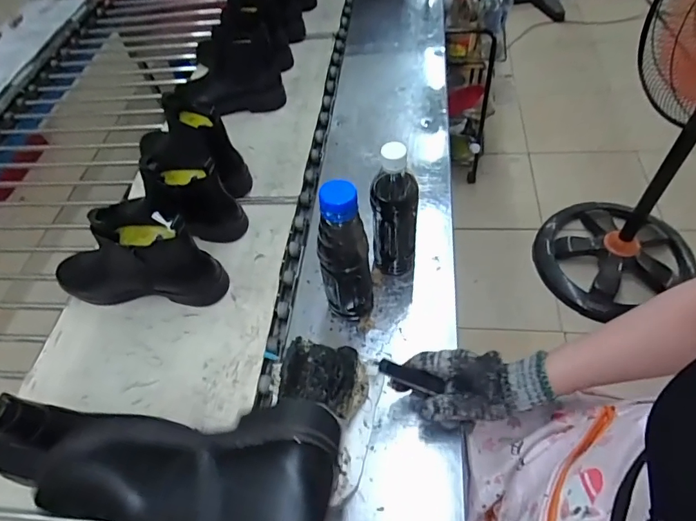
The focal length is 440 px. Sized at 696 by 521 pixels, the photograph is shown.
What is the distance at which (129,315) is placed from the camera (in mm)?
691

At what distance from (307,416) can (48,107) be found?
3.764 feet

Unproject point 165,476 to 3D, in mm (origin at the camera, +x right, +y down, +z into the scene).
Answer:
(-137, 162, 333)

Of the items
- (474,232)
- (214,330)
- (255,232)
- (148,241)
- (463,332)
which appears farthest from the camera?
(474,232)

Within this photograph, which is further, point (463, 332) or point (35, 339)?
point (463, 332)

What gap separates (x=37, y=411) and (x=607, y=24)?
8.477ft

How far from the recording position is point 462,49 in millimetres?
1279

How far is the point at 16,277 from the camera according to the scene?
0.773 meters

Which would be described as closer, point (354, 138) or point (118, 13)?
point (354, 138)

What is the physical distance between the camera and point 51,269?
77.2 cm

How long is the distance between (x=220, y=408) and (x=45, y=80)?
1.073 m

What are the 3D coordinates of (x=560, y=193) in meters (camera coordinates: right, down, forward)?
(0.821, -0.259, 1.712)

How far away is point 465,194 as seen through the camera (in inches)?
68.26

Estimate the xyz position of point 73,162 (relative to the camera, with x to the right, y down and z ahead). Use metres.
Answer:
(-0.598, -0.214, 0.956)

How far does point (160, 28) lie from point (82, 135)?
0.513m

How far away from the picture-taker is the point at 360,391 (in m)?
0.534

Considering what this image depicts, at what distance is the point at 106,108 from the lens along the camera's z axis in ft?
3.534

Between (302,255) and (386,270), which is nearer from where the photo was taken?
(386,270)

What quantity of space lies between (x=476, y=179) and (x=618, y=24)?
1.186m

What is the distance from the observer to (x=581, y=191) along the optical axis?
169.8 centimetres

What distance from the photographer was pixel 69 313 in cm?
71.3

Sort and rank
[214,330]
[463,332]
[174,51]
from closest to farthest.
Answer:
[214,330] < [174,51] < [463,332]

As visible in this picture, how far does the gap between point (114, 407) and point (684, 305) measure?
2.212 feet
